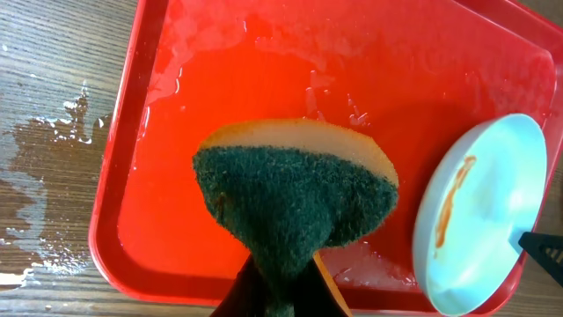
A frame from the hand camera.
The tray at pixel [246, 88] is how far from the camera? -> 20.8cm
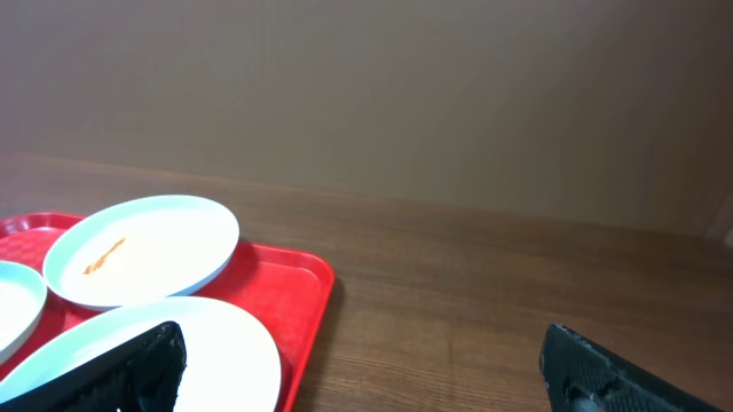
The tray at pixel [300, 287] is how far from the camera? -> 39.3cm
